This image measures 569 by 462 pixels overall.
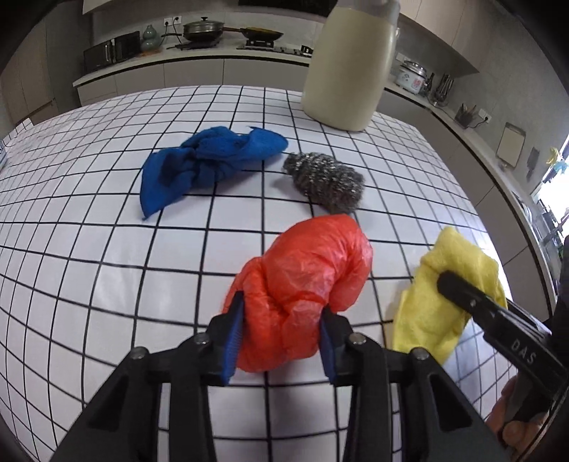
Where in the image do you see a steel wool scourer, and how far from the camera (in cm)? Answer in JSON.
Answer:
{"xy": [325, 181], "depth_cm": 17.6}

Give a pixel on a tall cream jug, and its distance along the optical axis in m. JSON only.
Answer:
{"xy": [349, 68], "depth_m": 0.219}

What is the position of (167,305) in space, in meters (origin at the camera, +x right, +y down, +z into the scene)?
(-0.075, 0.043, 0.131)

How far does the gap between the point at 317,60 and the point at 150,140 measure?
26.1 centimetres

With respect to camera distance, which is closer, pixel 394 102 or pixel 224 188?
pixel 224 188

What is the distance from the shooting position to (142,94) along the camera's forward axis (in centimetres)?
32.1

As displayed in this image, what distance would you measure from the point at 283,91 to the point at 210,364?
468mm

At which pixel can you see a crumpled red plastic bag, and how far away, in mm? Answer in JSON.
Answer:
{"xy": [306, 281], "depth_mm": 93}

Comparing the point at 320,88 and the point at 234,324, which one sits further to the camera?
the point at 320,88

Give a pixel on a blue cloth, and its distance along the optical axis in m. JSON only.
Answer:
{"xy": [206, 160], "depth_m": 0.171}

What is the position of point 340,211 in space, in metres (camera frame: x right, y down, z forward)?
(0.058, -0.027, 0.190)

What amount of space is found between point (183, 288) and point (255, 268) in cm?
6.6

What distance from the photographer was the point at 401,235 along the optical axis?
0.201 m

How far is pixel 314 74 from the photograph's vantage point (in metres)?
0.251

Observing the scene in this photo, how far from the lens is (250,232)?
0.173 metres

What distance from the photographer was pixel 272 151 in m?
0.201

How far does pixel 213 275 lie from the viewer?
0.149 meters

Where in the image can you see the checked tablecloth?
(89, 249)

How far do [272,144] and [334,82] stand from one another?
0.546 feet

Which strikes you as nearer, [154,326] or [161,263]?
[154,326]

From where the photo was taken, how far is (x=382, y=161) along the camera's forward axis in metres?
0.274

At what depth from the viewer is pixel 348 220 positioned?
118 mm
